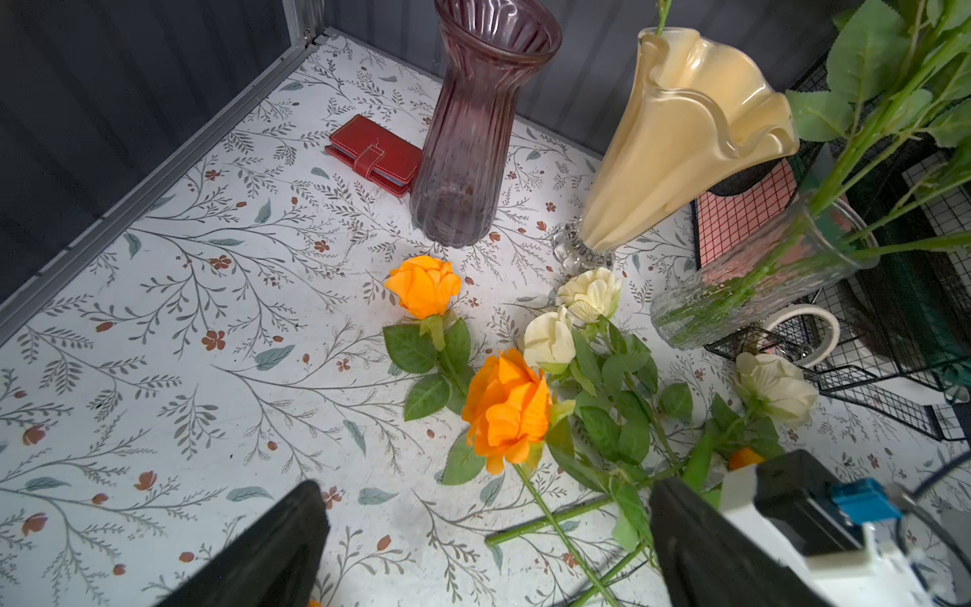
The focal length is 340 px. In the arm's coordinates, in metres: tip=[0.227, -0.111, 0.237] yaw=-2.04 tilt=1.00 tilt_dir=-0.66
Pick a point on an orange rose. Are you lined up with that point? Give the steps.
Orange rose: at (507, 405)
Where the gripper would land if it went straight down: (409, 502)
Offset right in the picture ≈ 0.050 m
Offset up in the picture ≈ 0.052 m
Picture right, in the arm's axes = (cos(yaw), sin(yaw)) = (cos(-2.04), sin(-2.04)) = (-0.452, -0.892)
Picture up, in the arm's axes = (-sin(yaw), cos(yaw)) = (0.892, -0.452)
Move = offset right × picture right + offset up × picture up = 0.050 × (-0.452, -0.892) + 0.052 × (0.892, -0.452) = (0.024, -0.068) m
New position = tip + move = (0.227, -0.111) + (0.024, -0.068) = (0.251, -0.179) m
Length of the move = √(0.024² + (-0.068)²) = 0.072 m
Lined up (within 0.02 m)? 0.072 ≥ 0.02, so no
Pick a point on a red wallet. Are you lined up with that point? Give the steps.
Red wallet: at (365, 146)
Where the gripper would land if it went straight down: (409, 502)
Offset right in the picture ≈ -0.090 m
Offset up in the picture ≈ 0.350 m
Picture right, in the arm's axes = (cos(yaw), sin(yaw)) = (cos(-2.04), sin(-2.04)) = (-0.452, -0.892)
Picture up, in the arm's axes = (-sin(yaw), cos(yaw)) = (0.892, -0.452)
Move = offset right × picture right + offset up × picture up = -0.090 × (-0.452, -0.892) + 0.350 × (0.892, -0.452) = (0.353, -0.078) m
New position = tip + move = (0.227, -0.111) + (0.353, -0.078) = (0.580, -0.189) m
Length of the move = √(0.353² + (-0.078)²) = 0.362 m
Lined up (within 0.02 m)? 0.362 ≥ 0.02, so no
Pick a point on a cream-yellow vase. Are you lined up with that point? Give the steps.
Cream-yellow vase: at (706, 121)
Where the gripper would land if it went straight down: (409, 502)
Offset right in the picture ≈ 0.169 m
Offset up in the picture ≈ 0.226 m
Picture right, in the arm's axes = (cos(yaw), sin(yaw)) = (cos(-2.04), sin(-2.04)) = (-0.452, -0.892)
Picture up, in the arm's axes = (-sin(yaw), cos(yaw)) = (0.892, -0.452)
Move = offset right × picture right + offset up × picture up = 0.169 × (-0.452, -0.892) + 0.226 × (0.892, -0.452) = (0.125, -0.253) m
New position = tip + move = (0.227, -0.111) + (0.125, -0.253) = (0.352, -0.364) m
Length of the move = √(0.125² + (-0.253)²) = 0.282 m
Lined up (within 0.02 m)? 0.282 ≥ 0.02, so no
